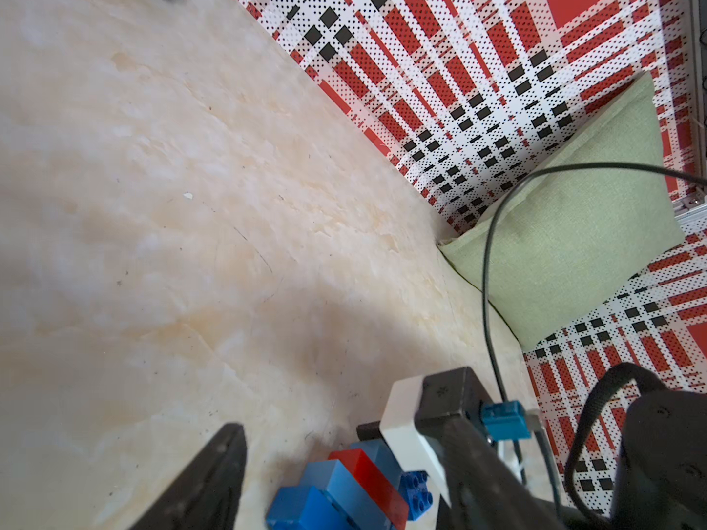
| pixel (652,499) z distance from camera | 13.5 cm |
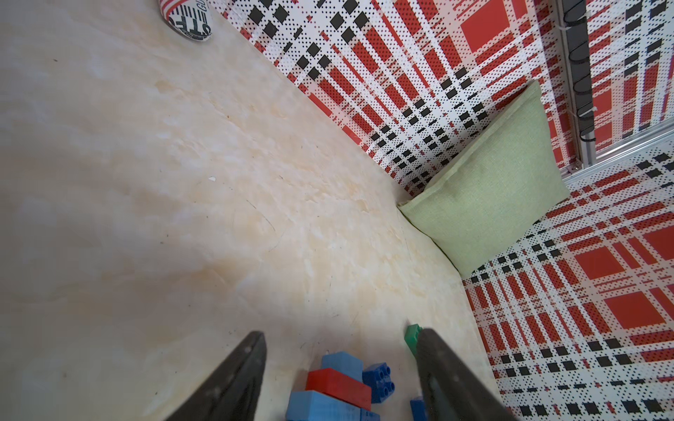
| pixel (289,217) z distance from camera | 31.7 cm |
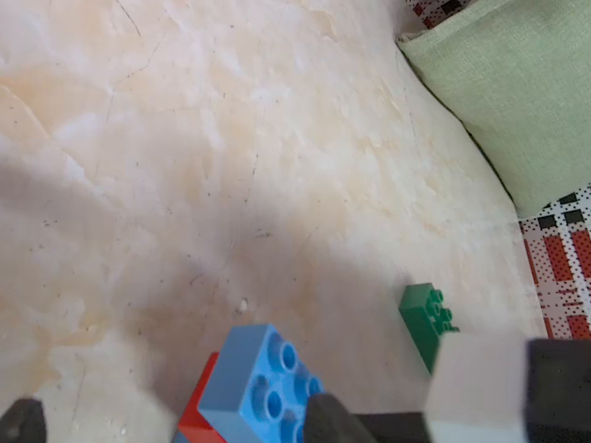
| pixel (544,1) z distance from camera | 52.7 cm |
